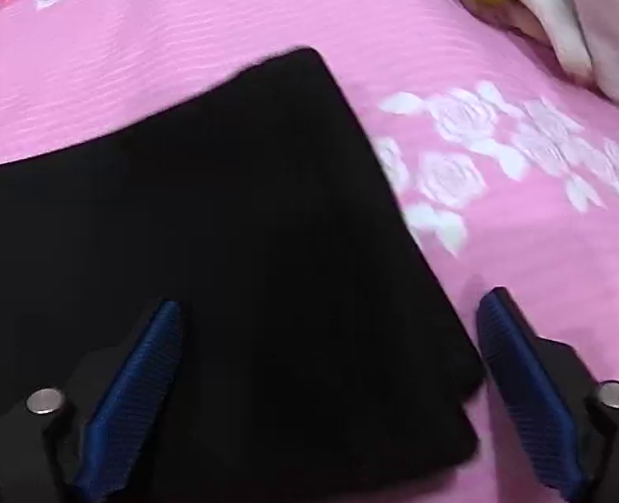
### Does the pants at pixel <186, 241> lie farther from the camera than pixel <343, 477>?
Yes.

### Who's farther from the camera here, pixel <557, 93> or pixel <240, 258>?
Pixel <557, 93>.

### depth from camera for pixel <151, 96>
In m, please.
0.180 m.

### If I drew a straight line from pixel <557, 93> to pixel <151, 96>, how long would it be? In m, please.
0.176 m.

